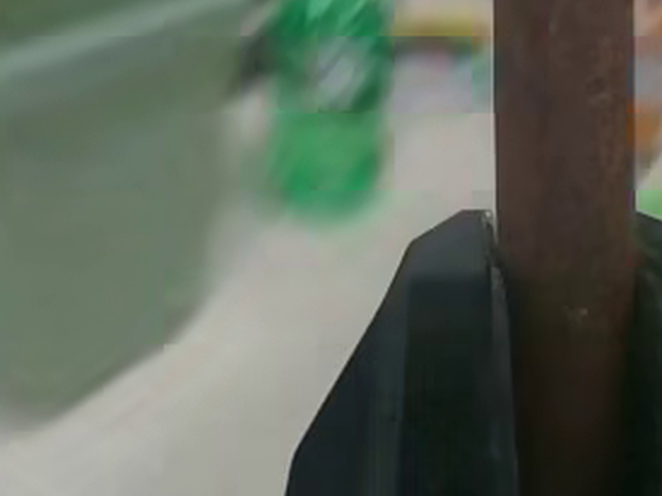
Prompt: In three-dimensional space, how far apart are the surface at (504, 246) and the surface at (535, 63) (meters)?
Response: The vector from the surface at (504, 246) to the surface at (535, 63) has a length of 0.016 m.

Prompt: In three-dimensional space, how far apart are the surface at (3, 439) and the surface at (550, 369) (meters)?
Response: The vector from the surface at (3, 439) to the surface at (550, 369) has a length of 0.317 m.

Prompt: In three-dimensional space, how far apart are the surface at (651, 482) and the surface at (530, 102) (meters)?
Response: The vector from the surface at (651, 482) to the surface at (530, 102) has a length of 0.031 m.

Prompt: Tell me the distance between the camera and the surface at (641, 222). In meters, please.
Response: From the lens, the surface at (641, 222) is about 0.083 m away.

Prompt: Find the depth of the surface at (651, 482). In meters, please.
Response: The surface at (651, 482) is at a depth of 0.073 m.

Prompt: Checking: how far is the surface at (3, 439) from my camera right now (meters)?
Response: In camera coordinates, the surface at (3, 439) has a depth of 0.362 m.

